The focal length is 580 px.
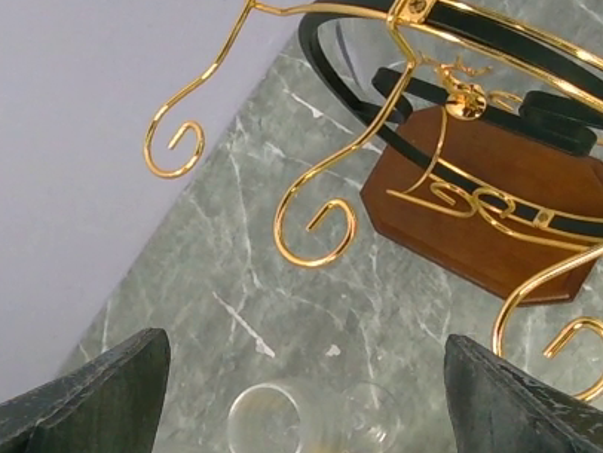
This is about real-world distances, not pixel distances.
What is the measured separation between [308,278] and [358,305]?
62mm

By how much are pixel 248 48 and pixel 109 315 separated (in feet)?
1.143

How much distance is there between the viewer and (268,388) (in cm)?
37.4

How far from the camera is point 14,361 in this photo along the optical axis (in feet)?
2.140

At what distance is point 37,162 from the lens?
545mm

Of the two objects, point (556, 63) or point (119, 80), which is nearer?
point (556, 63)

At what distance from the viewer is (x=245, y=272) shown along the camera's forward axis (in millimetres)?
619

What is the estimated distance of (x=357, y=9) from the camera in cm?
28.6

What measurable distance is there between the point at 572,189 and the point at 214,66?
1.000 feet

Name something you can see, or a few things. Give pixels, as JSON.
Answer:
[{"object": "clear glass", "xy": [282, 425]}]

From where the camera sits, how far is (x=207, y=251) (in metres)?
0.649

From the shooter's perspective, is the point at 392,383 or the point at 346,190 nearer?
the point at 392,383

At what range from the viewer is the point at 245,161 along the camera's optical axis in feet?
2.158

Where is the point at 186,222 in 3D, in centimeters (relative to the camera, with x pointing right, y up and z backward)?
(-13.2, 0.4, -67.4)

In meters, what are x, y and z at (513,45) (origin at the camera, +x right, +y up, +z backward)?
(0.088, 0.075, -0.246)

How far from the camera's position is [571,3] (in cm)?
53.6

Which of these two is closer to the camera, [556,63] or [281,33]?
[556,63]

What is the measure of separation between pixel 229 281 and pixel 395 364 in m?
0.205
